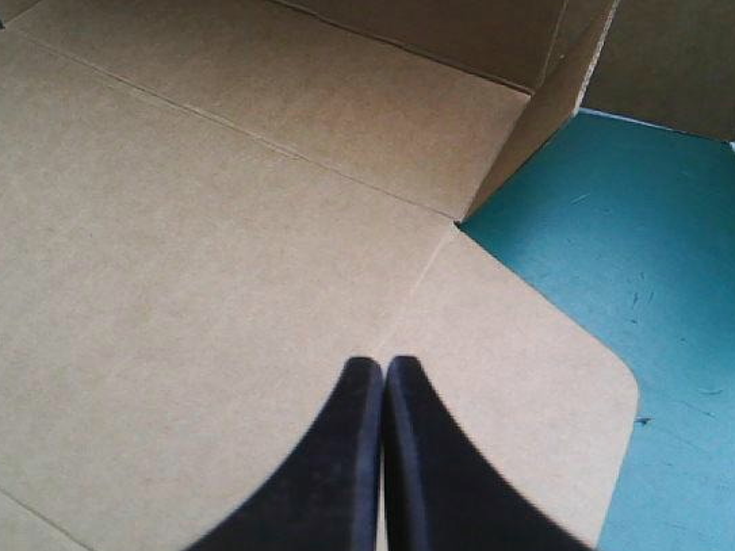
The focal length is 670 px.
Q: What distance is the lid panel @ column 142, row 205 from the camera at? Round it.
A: approximately 12 inches
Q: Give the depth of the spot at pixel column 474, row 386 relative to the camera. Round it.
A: approximately 10 inches
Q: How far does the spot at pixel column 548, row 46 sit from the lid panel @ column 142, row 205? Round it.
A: approximately 8 inches
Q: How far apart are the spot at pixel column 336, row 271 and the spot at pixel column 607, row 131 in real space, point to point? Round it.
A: approximately 6 inches
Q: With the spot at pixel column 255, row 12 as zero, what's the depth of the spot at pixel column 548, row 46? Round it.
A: approximately -2 inches
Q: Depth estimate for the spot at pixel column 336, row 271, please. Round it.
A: approximately 11 inches
